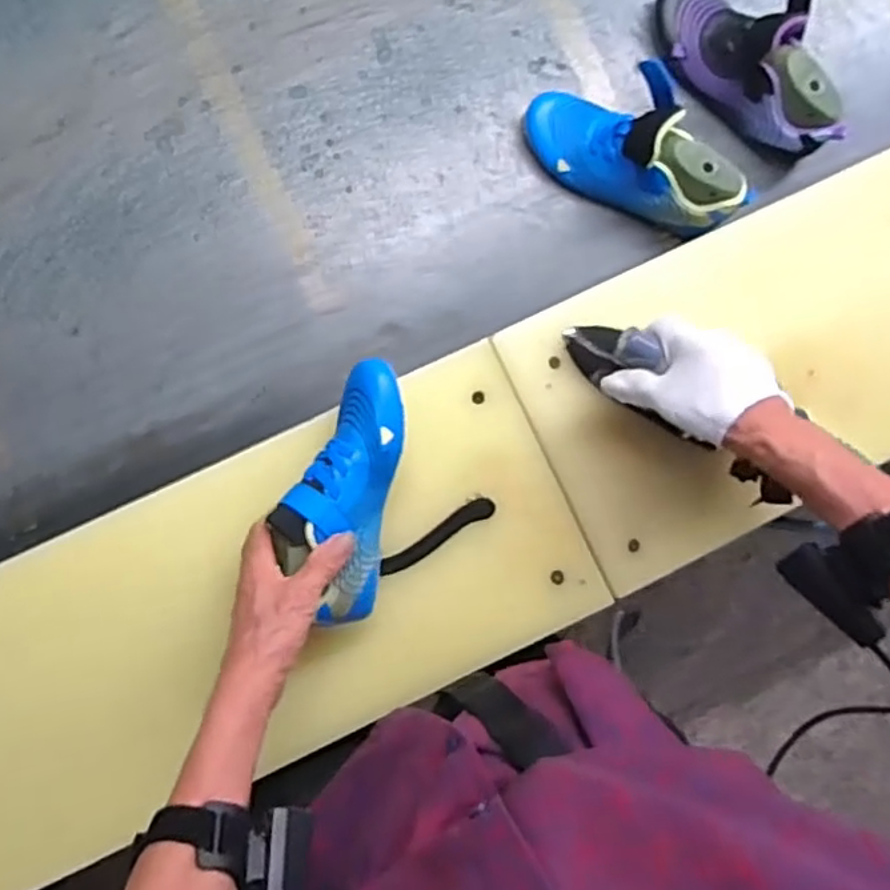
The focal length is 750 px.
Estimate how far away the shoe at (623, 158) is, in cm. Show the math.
Edges: (524, 116), (748, 201)
Real size parallel to the image plane ≈ 23.0 cm
Size in pixels = √((748 - 524)² + (201 - 116)²) = 240 px
Distance = focal length × real size / size in pixels = 750 × 23.0 / 240 = 71.9 cm
